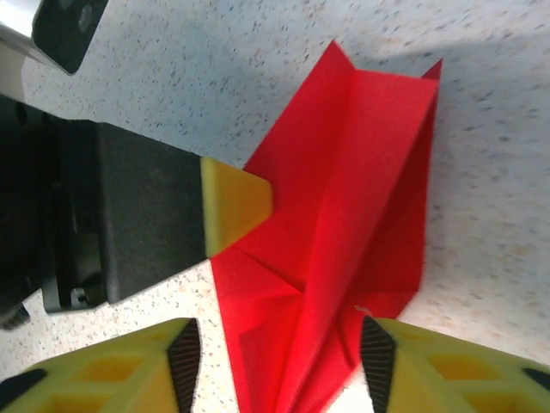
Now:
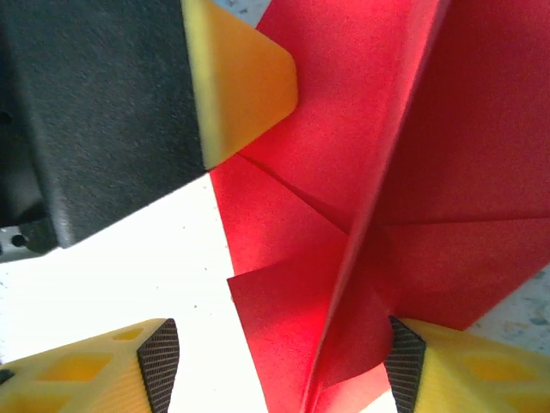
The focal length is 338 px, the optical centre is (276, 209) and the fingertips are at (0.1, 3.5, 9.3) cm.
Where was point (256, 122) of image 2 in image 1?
[242, 226]
